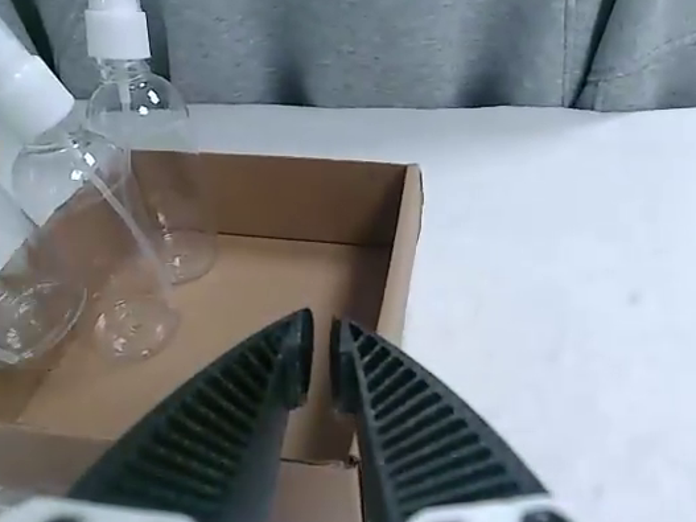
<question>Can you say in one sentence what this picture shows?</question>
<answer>Two dark ridged gripper fingers point toward an open cardboard box holding clear bottles with white tops, on a white surface with grey fabric behind it.</answer>
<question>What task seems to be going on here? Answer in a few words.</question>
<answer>Packing or unpacking clear bottles</answer>
<question>Do you think the grey cloth located at (448, 17) or point (107, 28) is closer to the camera? Reply in plain English.</question>
<answer>Point (107, 28) is nearer the lens.</answer>
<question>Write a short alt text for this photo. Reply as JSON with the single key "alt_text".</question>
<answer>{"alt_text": "Clear bottles with white tops in an open cardboard box, with dark gripper fingers in the foreground"}</answer>
